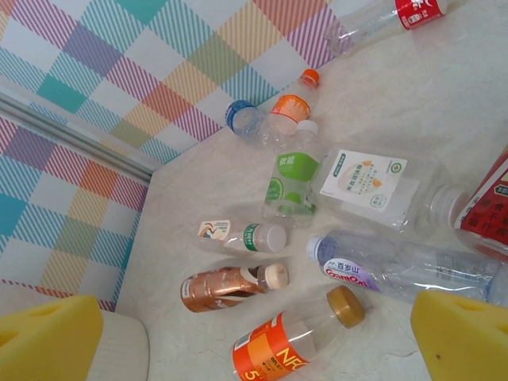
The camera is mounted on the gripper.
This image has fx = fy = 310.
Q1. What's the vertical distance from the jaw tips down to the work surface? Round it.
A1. around 27 centimeters

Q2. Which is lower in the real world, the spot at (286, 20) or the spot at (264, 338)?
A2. the spot at (264, 338)

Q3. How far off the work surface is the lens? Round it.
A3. around 34 centimeters

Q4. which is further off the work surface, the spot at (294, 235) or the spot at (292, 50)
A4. the spot at (292, 50)

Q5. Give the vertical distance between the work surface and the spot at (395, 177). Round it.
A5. around 5 centimeters

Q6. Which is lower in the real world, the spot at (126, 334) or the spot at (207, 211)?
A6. the spot at (207, 211)

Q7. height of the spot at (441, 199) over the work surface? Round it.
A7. around 5 centimeters

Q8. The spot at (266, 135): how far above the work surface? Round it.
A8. around 5 centimeters

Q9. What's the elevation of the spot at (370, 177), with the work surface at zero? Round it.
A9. around 5 centimeters

